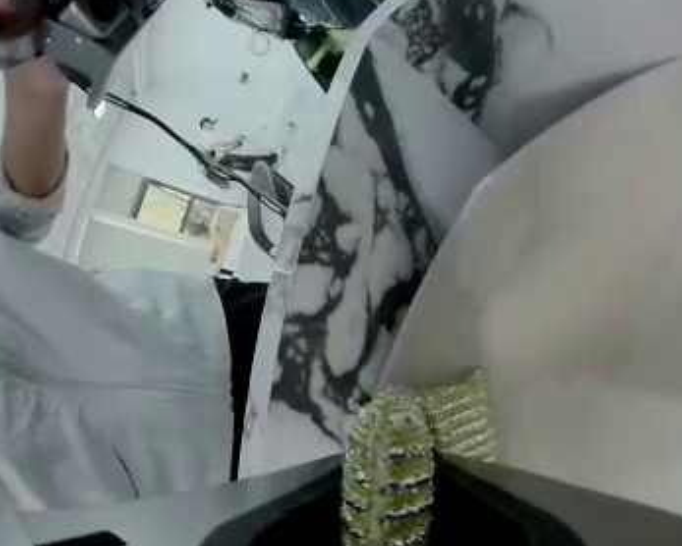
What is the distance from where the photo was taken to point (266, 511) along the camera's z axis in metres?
0.060

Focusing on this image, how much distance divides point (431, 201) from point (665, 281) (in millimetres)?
124

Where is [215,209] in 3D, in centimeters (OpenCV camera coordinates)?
(-138.4, -70.7, 326.9)

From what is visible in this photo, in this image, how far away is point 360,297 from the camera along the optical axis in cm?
12.1

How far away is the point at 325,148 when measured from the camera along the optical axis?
117mm

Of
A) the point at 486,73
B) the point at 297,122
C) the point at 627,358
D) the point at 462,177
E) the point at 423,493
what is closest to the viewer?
the point at 423,493

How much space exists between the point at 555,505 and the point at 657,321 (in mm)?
114

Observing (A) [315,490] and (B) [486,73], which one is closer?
(A) [315,490]

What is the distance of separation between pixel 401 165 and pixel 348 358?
9.0 centimetres

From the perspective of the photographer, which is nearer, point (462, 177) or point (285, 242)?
point (285, 242)

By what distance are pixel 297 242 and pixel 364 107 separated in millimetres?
69

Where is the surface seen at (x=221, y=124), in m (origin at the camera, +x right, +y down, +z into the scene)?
(-1.450, -1.757, 3.413)

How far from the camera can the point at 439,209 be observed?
148mm

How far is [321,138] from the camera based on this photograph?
12.1 cm

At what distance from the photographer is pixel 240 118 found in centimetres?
331.6

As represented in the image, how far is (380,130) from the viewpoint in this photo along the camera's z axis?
0.427 feet

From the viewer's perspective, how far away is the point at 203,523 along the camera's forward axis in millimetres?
54

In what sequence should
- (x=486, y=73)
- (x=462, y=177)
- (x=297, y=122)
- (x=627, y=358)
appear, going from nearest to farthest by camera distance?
(x=627, y=358) → (x=486, y=73) → (x=462, y=177) → (x=297, y=122)

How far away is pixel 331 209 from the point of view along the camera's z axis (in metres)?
0.116

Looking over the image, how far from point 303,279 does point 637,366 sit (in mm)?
162

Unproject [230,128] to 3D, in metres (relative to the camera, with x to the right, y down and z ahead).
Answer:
(-1.304, -1.674, 3.365)

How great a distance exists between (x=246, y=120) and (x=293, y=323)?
3.777 metres
